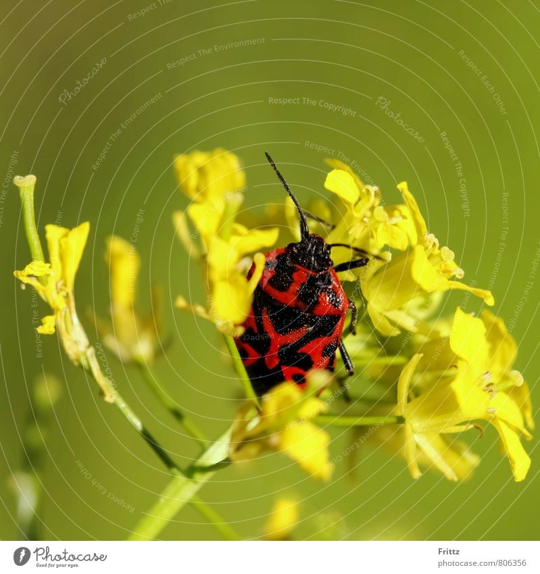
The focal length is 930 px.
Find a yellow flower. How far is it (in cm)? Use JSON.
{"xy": [60, 284], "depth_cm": 4.6}
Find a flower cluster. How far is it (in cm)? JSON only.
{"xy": [391, 306], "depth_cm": 4.7}
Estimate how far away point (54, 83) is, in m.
0.056
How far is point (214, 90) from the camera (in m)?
0.058
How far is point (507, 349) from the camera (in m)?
0.049
